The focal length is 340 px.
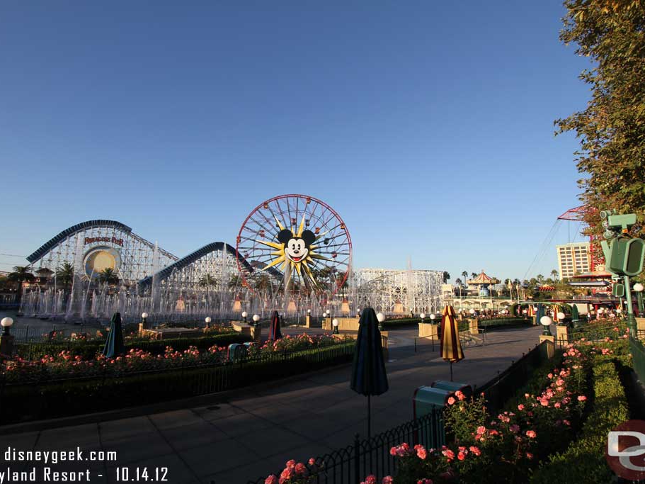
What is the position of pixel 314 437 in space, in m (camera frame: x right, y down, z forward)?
(-0.19, 3.99, 7.00)

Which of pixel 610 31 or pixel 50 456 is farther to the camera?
pixel 610 31

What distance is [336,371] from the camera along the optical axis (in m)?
13.7

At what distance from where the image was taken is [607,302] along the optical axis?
205 feet

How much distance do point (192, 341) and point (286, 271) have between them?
29.7 meters

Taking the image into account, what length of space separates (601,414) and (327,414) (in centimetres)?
542

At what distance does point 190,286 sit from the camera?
6077cm

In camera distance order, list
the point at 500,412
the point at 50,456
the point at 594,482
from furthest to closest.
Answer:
the point at 500,412, the point at 50,456, the point at 594,482

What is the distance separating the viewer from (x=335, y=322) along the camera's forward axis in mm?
19045

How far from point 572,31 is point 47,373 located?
23703mm

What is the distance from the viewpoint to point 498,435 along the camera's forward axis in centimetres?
471

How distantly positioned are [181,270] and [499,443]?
219 feet

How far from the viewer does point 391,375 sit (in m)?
12.9

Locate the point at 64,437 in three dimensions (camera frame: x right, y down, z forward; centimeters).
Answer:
(-517, 391, 669)

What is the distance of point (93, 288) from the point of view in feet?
213

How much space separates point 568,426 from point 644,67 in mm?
11118

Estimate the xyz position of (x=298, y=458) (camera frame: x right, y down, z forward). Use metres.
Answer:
(-0.43, 3.81, 6.02)

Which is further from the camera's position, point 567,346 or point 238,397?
point 567,346

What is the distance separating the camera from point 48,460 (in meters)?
5.73

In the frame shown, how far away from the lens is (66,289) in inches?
2870

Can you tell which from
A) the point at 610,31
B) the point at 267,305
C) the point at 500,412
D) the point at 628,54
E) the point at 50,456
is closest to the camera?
the point at 50,456

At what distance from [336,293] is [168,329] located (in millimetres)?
27614

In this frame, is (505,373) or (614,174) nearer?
(505,373)
